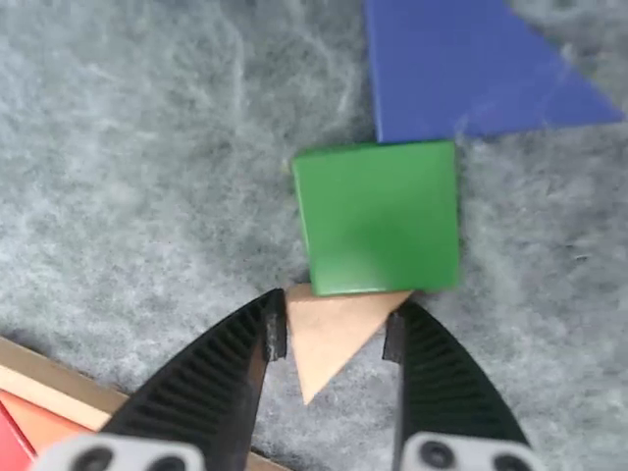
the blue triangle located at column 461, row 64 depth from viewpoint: 9.0 cm
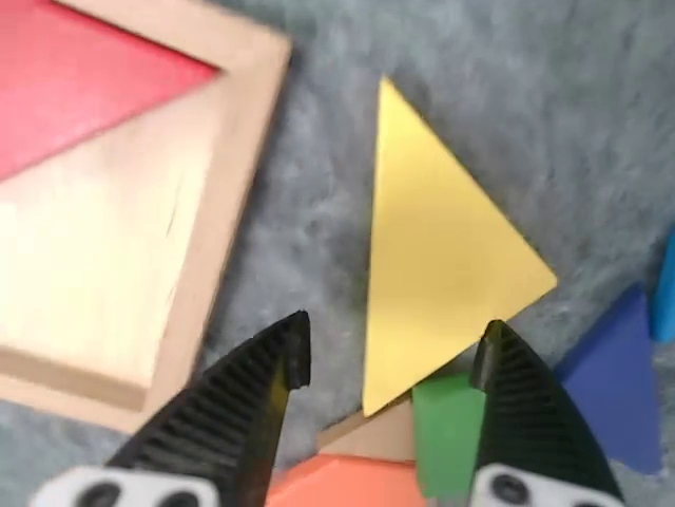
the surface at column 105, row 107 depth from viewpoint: 10.5 cm
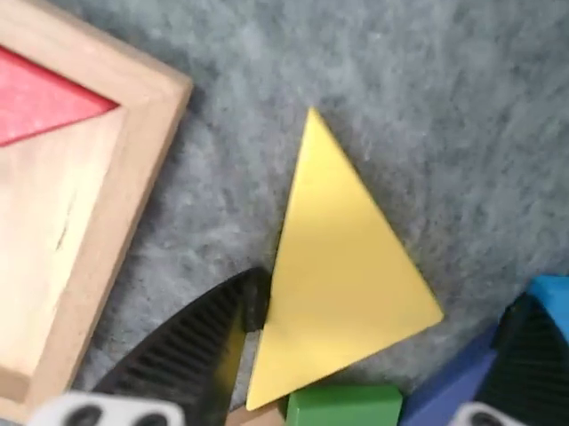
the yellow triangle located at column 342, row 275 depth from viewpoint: 10.6 cm
